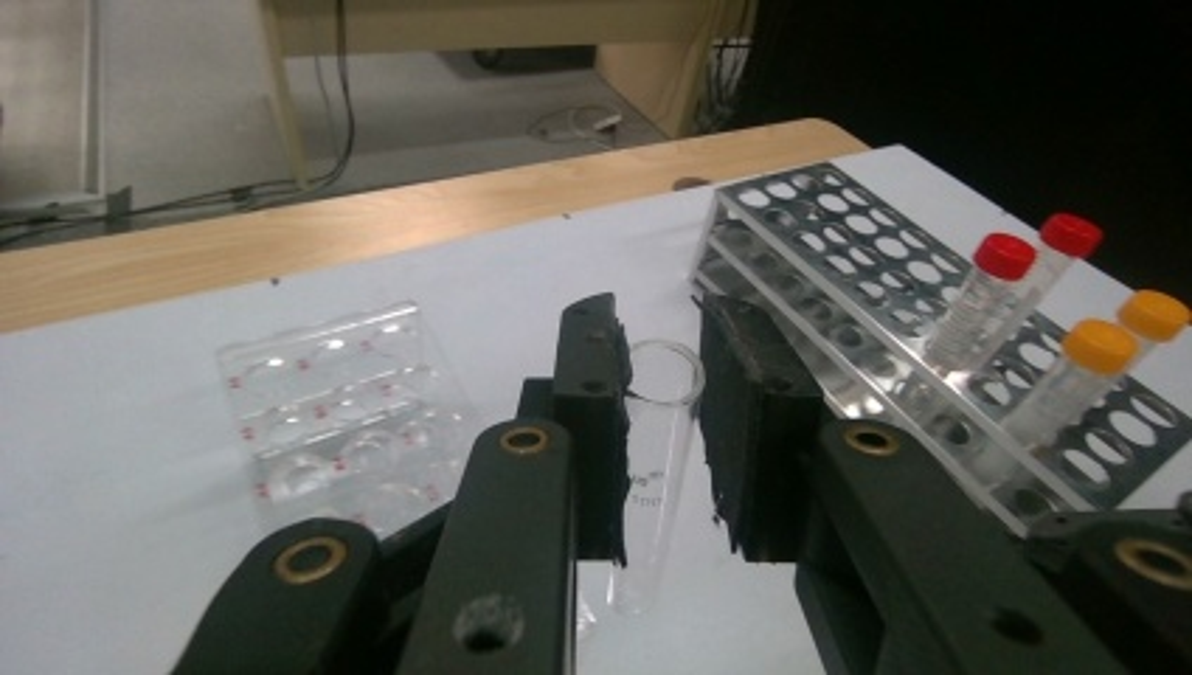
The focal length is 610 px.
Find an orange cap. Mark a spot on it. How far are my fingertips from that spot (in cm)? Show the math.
Where the fingertips would meet: at (647, 378), depth: about 11.4 cm
Orange cap: at (1097, 344), depth: about 22.6 cm
Ahead = object depth - fingertip depth = 22.6 - 11.4 = 11.2 cm
Right of the fingertips: about 17.8 cm
Down from the fingertips: about -0.5 cm
Total distance = sqrt(ahead^2 + right^2 + down^2) = sqrt(11.2^2 + 17.8^2 + (-0.5)^2) = 21.0 cm
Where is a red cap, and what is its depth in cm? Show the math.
Location: (1005, 257)
Opposite edges: (983, 245), (1028, 268)
Apparent size = sqrt((1028 - 983)^2 + (268 - 245)^2) = 51 px
Physical size: about 1.9 cm
Distance = focal length * physical size / apparent size = 610 * 1.9 / 51 = 22.7 cm
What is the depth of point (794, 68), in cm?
135.1
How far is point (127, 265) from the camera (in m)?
0.382
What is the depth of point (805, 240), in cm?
34.5
